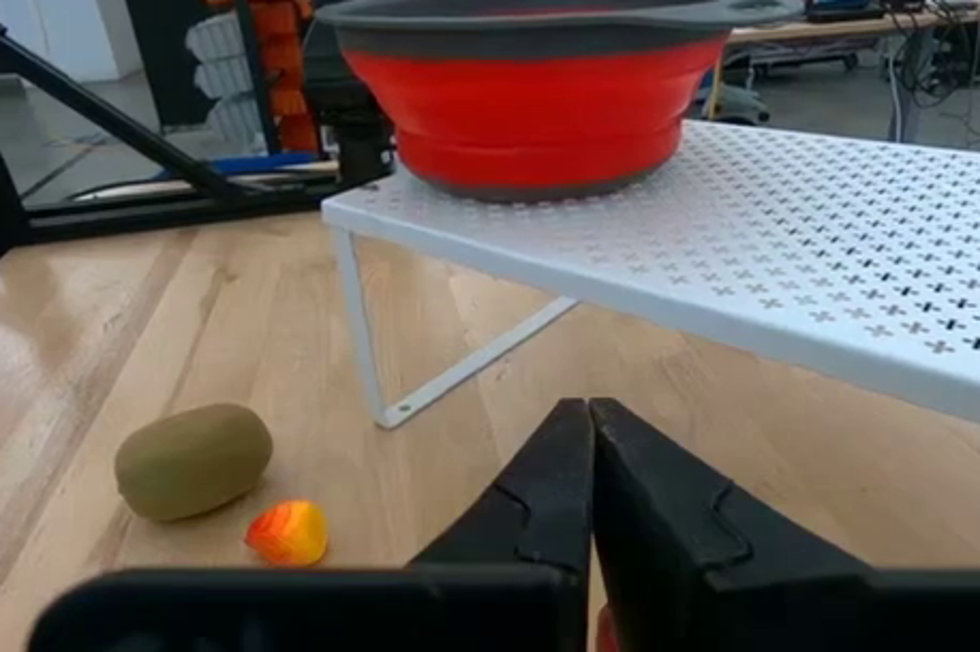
To bring the tool in line with the white perforated metal stand located at <392, 413>, nudge it left.
Relative to the gripper's fingertips, the glossy red bowl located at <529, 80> is positioned 6 millimetres to the left, 45 millimetres up and 166 millimetres forward.
The forward offset of the white perforated metal stand located at <392, 413> from the gripper's fingertips along the gripper's pointing direction is 257 millimetres.
